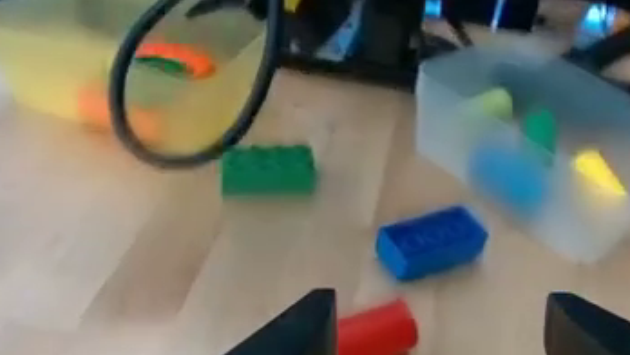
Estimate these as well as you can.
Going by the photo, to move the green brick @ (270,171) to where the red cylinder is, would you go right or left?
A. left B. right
B
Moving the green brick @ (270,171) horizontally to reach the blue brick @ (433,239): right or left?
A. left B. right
B
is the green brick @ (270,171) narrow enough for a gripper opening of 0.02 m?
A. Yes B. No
B
